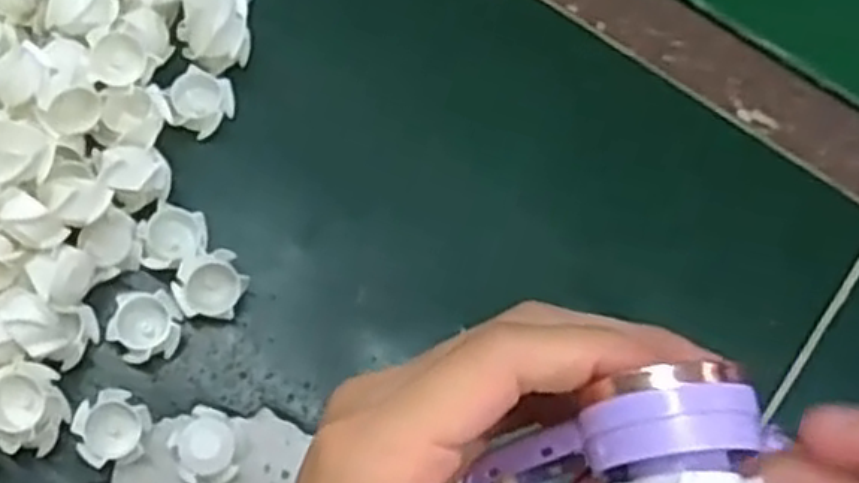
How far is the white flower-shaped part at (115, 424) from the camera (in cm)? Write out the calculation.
Endpoints: (70, 426), (151, 426)
Real size ≈ 3.5 cm
Size in pixels = 151 - 70 = 81 px
Focal length ≈ 990 px
Distance from the camera = focal length × real size / size in pixels = 990 × 3.5 / 81 = 42.8 cm
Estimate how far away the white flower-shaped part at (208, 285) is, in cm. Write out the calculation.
Endpoints: (170, 285), (247, 285)
Real size ≈ 3.5 cm
Size in pixels = 247 - 170 = 77 px
Distance from the camera = focal length × real size / size in pixels = 990 × 3.5 / 77 = 45.0 cm
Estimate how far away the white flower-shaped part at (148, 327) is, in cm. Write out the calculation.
Endpoints: (105, 328), (182, 328)
Real size ≈ 3.5 cm
Size in pixels = 182 - 105 = 77 px
Distance from the camera = focal length × real size / size in pixels = 990 × 3.5 / 77 = 45.0 cm
